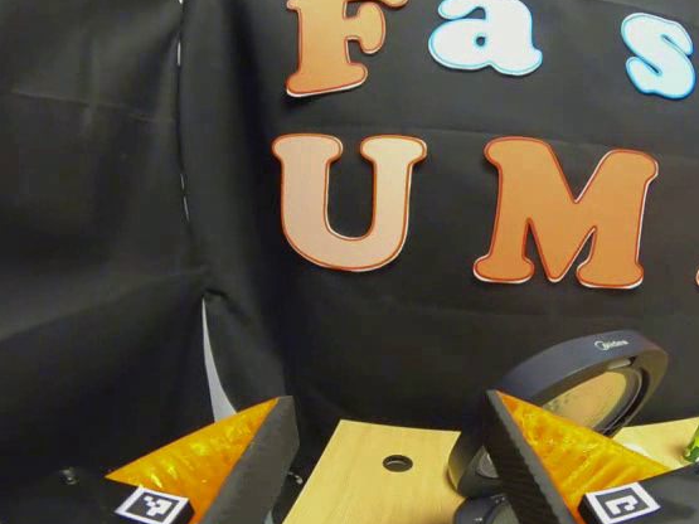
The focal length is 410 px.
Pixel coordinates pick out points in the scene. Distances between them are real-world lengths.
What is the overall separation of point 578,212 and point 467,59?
1.366 feet

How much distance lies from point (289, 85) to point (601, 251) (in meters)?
0.776

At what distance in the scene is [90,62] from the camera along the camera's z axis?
55.3 centimetres

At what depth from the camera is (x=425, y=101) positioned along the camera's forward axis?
0.735 m

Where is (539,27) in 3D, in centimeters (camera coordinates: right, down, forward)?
(38.9, -55.1, 63.4)

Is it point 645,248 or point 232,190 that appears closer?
point 645,248

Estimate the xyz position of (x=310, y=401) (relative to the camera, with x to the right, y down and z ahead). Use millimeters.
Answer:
(-115, 446, 1073)

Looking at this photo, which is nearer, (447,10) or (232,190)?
(447,10)

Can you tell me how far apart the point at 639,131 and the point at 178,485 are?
905 mm

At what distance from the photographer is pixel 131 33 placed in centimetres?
64.9

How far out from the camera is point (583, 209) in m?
0.685

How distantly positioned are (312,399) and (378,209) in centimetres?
63.5

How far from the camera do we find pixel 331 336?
942mm

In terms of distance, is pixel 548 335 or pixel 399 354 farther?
pixel 399 354

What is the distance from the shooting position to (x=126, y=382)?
2.215ft

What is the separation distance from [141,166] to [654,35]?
117.7 cm

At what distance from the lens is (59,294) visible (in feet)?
1.744

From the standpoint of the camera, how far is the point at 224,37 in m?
0.837

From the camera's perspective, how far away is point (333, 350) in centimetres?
95.7

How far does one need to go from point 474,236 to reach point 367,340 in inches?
14.17

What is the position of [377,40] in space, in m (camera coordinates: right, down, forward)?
(0.050, -0.528, 0.731)
